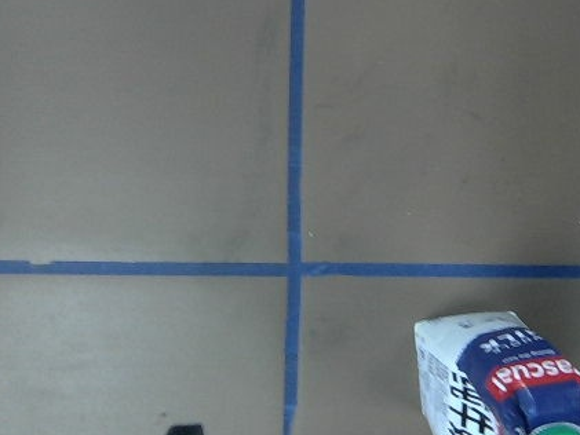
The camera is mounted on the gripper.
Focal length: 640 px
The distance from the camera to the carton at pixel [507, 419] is 0.291 m.
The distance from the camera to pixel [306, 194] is 0.466 m.
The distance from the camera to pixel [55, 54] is 0.468 m.
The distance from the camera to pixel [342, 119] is 0.460 m.
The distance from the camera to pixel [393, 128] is 0.458 m.
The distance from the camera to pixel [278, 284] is 0.472 m.
